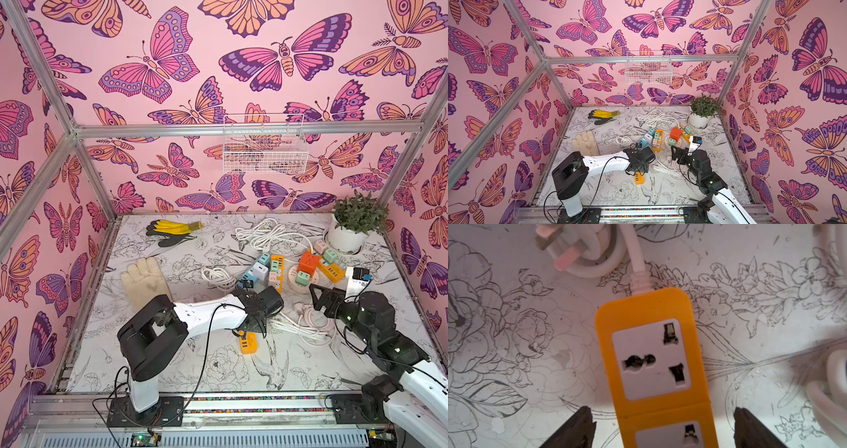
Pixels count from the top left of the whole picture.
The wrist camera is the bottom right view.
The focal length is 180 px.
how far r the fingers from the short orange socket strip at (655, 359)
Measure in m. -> That's about 0.036 metres.
